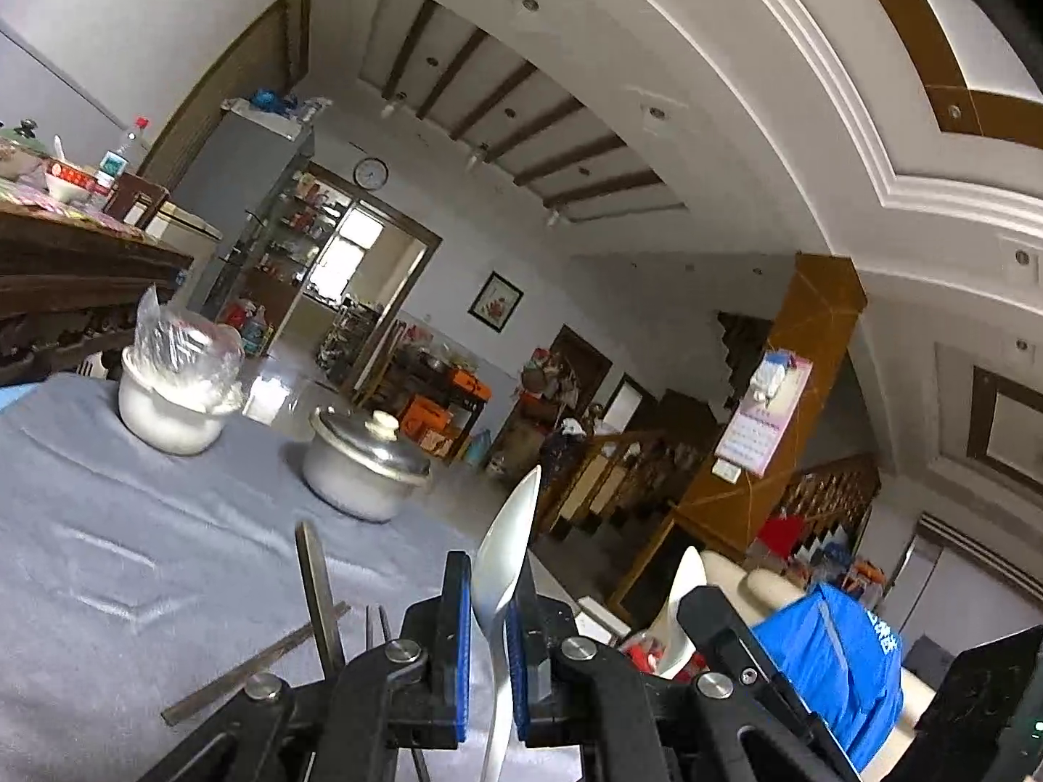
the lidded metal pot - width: 19.4cm
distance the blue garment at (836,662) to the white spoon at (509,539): 153.8cm
